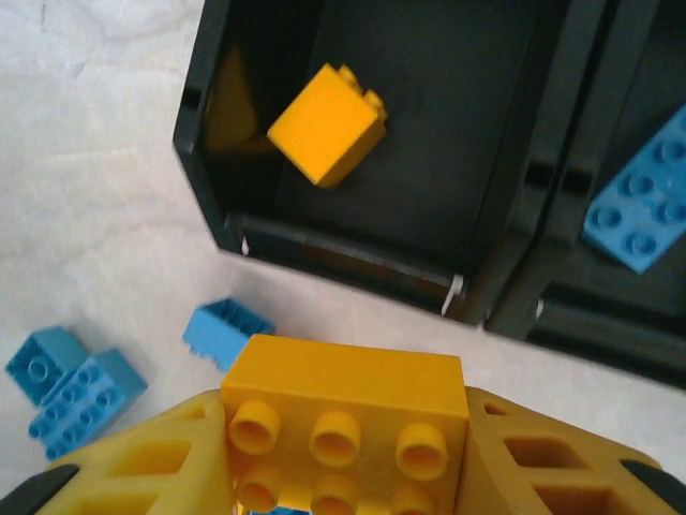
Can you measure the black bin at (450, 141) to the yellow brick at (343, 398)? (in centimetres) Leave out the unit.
15.6
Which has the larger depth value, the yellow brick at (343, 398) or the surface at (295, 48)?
surface at (295, 48)
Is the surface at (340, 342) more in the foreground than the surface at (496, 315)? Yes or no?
No
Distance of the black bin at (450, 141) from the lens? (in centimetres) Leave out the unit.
19.8
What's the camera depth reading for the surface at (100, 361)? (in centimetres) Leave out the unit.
23.0
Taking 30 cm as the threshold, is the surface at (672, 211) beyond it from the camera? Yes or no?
No
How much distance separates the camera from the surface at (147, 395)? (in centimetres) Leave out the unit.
24.4
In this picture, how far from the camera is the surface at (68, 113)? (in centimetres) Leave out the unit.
24.6
